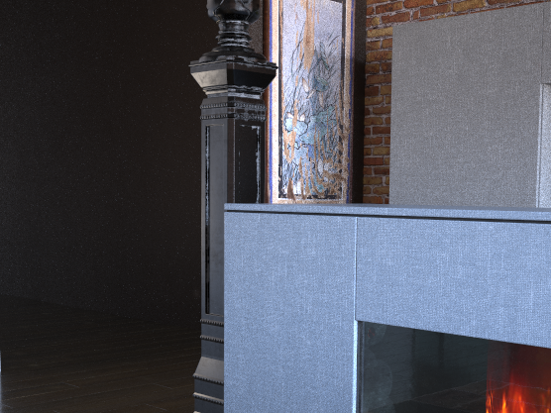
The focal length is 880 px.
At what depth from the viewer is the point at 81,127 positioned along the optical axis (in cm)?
654

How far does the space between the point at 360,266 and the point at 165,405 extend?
5.82 feet

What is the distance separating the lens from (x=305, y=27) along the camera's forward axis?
5.55 m

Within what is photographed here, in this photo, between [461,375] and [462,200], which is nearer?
[461,375]

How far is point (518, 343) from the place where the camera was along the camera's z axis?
1749mm

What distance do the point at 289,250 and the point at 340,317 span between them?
0.77 ft

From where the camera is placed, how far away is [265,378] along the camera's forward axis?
231 cm

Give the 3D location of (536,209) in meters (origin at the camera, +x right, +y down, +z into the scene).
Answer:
(0.61, 0.01, 2.03)

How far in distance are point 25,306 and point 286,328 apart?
484 cm

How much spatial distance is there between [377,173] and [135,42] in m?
1.83

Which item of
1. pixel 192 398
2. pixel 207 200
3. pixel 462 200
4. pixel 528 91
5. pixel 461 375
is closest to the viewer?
pixel 461 375

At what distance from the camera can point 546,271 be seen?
5.59 ft

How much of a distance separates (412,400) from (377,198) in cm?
402

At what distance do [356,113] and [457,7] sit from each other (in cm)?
97

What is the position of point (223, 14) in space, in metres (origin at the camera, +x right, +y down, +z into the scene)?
(-0.15, -0.57, 2.71)

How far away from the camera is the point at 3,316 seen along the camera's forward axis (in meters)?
6.14

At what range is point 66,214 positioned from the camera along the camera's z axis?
6708 millimetres

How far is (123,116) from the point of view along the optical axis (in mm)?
6146

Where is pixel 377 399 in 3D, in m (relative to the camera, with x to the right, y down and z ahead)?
(0.24, 0.46, 2.05)

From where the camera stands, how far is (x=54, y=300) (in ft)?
22.5

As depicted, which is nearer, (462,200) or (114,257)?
(462,200)

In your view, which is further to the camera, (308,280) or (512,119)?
(512,119)

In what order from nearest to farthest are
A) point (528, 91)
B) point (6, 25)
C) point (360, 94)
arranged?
point (528, 91)
point (360, 94)
point (6, 25)
